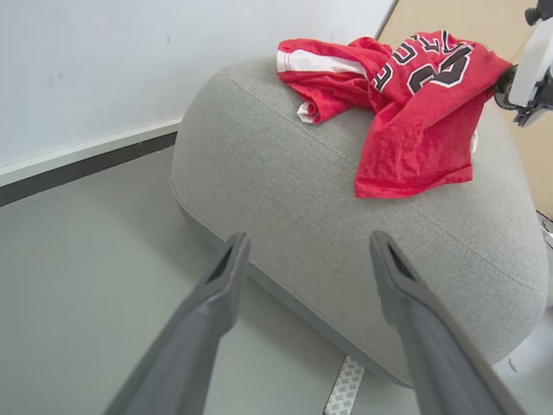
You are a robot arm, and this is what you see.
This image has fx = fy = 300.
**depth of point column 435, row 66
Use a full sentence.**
Along the camera's viewing axis, point column 435, row 66 is 32.6 centimeters out.

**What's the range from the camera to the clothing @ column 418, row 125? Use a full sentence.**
The clothing @ column 418, row 125 is at a depth of 30.0 centimeters.

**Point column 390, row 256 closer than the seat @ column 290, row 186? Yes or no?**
Yes

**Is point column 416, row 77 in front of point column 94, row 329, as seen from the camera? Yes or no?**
Yes

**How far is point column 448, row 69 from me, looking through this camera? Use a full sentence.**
The range from the camera to point column 448, row 69 is 31.4 centimeters.

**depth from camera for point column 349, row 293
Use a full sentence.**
The z-distance from the camera to point column 349, row 293 is 39.3 centimeters.

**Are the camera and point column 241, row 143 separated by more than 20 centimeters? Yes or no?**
Yes

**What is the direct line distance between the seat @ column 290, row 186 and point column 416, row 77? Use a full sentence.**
As the crow flies, the seat @ column 290, row 186 to point column 416, row 77 is 19.3 centimeters.

